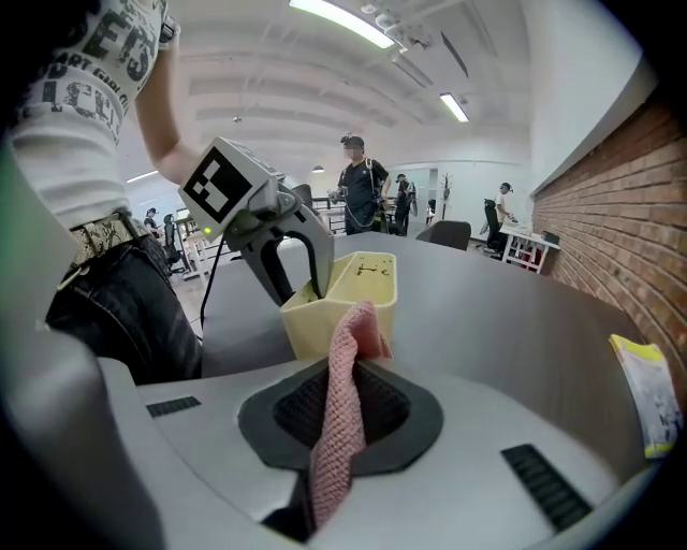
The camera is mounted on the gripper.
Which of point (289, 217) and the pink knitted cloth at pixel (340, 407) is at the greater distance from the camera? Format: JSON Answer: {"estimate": "point (289, 217)"}
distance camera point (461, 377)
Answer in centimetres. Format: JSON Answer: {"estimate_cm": 14.5}
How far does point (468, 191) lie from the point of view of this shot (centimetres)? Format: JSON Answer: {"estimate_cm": 350.5}
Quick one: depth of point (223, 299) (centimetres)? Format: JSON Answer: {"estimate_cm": 31.3}
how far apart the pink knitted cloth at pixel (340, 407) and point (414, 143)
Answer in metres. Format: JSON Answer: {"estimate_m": 6.010}
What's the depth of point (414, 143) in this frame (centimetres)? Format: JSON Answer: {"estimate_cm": 397.6}
